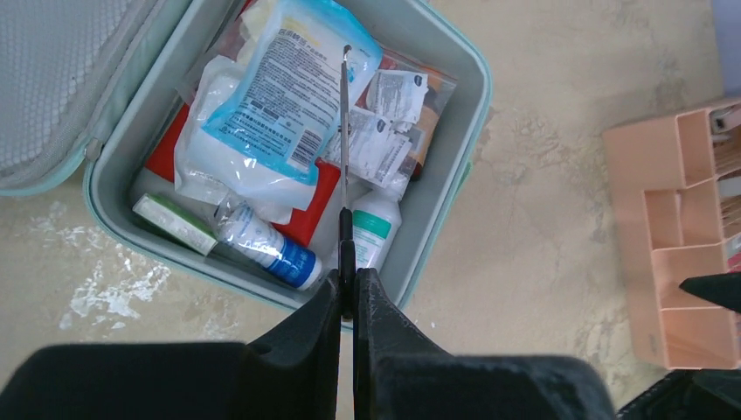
Depth reading at the medicine kit at column 99, row 87, in centimeters? Reply in plain English.
The medicine kit at column 99, row 87 appears at a camera distance of 19.7cm.
Depth reading at the white bottle at column 251, row 236, in centimeters? Reply in plain English.
The white bottle at column 251, row 236 appears at a camera distance of 27.1cm.
Width across the white bottle at column 251, row 236, please. Answer in centimeters. Reply in plain English.
Width-wise, the white bottle at column 251, row 236 comes in at 2.6cm.
How much length does the white bottle at column 251, row 236 have, in centimeters? Reply in plain English.
The estimated length of the white bottle at column 251, row 236 is 8.4cm.
